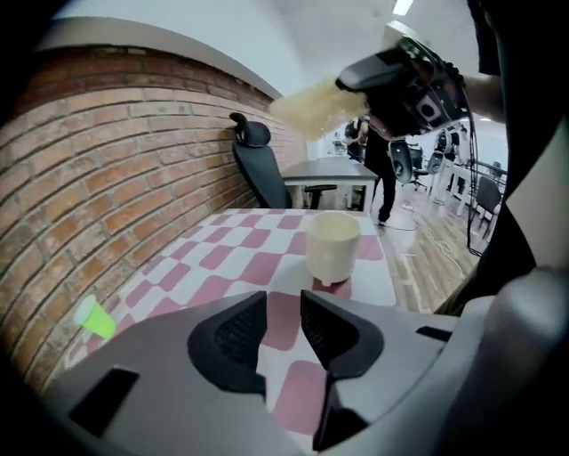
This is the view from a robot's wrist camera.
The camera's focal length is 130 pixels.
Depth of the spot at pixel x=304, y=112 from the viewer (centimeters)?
9.8

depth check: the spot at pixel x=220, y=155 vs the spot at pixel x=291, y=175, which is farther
spot at pixel x=291, y=175

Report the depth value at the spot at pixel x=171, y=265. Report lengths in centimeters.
29.4

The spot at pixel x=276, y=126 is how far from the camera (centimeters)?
112.1

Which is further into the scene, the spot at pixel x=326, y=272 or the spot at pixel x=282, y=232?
spot at pixel x=282, y=232

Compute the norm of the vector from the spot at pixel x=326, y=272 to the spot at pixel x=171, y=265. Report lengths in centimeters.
38.4

